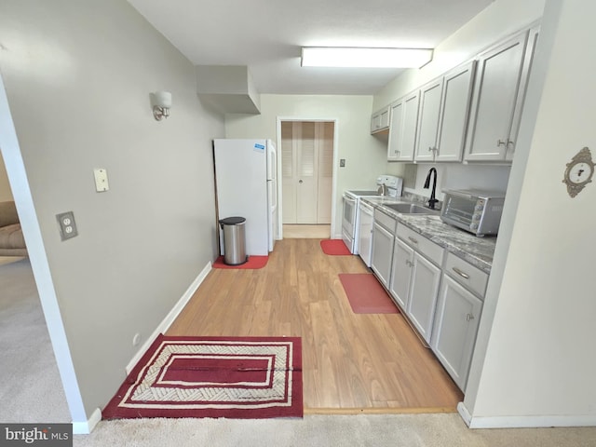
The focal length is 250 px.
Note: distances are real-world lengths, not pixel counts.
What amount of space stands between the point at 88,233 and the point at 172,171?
109 cm

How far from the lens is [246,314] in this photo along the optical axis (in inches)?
92.3

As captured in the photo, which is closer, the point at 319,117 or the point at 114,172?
the point at 114,172

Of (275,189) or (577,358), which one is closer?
(577,358)

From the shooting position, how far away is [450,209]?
1.95m

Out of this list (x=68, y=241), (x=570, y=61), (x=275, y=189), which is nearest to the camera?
(x=570, y=61)

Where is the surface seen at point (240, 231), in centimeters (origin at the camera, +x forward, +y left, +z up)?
(344, 78, -11)

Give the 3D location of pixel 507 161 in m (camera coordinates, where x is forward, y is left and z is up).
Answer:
(1.54, -1.29, 0.38)

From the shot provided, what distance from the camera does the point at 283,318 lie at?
89.7 inches

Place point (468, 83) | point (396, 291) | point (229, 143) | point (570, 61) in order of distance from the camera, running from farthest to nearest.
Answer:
point (229, 143) → point (396, 291) → point (468, 83) → point (570, 61)

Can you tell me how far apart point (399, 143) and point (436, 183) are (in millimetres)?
647

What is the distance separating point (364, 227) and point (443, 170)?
1.16 metres

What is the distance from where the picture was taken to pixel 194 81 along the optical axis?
9.07ft

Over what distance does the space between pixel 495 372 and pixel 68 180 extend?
2287 mm

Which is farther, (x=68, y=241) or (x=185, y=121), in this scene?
(x=185, y=121)

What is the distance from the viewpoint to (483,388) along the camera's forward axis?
1306 millimetres

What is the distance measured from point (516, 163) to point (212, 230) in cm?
324

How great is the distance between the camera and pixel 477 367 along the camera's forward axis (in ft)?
4.30

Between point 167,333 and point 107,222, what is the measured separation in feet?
3.67

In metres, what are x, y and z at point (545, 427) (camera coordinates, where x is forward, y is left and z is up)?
(1.36, -1.34, -1.11)

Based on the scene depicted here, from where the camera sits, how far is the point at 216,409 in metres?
1.44

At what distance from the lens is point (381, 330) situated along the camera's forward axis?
7.01ft

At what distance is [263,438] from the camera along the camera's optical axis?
1.29 meters
